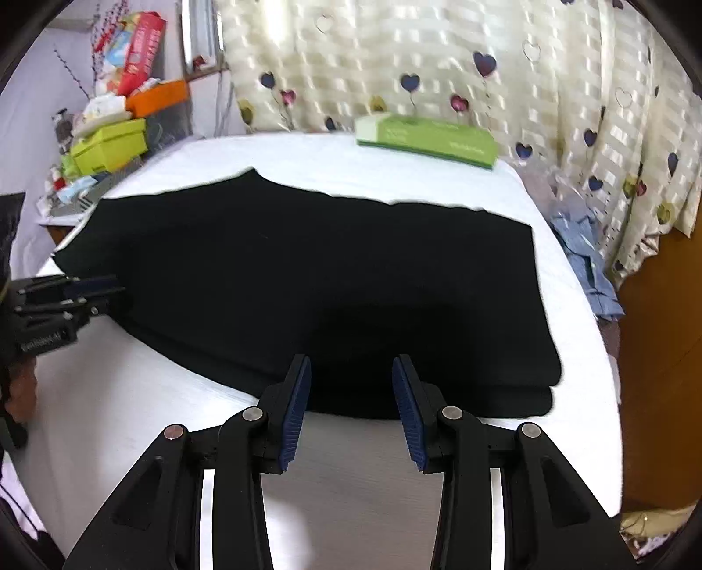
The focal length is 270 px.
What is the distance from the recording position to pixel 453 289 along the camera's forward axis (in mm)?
165

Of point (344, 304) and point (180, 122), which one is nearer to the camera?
point (344, 304)

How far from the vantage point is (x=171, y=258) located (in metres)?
0.20

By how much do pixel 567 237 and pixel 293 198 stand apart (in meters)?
0.51

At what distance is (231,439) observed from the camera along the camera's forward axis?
0.206 feet

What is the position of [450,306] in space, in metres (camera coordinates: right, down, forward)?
(0.062, 0.008, 0.156)

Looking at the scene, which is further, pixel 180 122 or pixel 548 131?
pixel 180 122

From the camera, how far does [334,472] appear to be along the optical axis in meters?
0.11

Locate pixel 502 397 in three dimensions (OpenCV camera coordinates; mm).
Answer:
(81, 54, 119)

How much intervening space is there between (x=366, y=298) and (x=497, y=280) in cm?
9.2

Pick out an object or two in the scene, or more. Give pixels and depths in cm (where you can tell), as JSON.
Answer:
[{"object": "pants", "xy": [328, 272], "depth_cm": 18.3}, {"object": "blue cloth", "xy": [583, 258]}]

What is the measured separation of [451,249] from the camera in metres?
0.19

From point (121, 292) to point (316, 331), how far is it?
6.39 inches

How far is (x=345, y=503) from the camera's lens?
9.7cm

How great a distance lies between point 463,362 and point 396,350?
37 mm

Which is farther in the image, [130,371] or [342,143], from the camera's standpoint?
[342,143]

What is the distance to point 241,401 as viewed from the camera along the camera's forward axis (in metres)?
0.13

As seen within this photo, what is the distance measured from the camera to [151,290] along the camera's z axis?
0.582 ft
